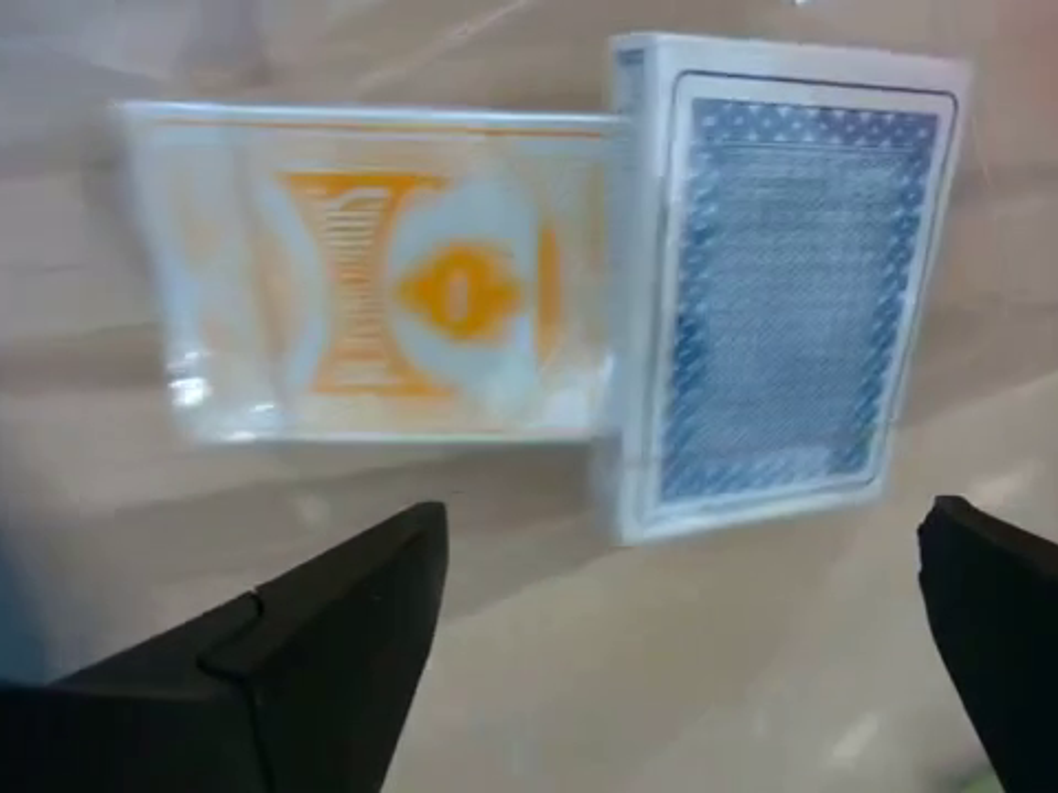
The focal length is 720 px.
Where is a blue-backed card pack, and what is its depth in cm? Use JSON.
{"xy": [792, 139], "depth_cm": 12.5}
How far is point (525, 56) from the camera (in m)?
0.147
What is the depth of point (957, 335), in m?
0.174
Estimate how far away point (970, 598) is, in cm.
9.0
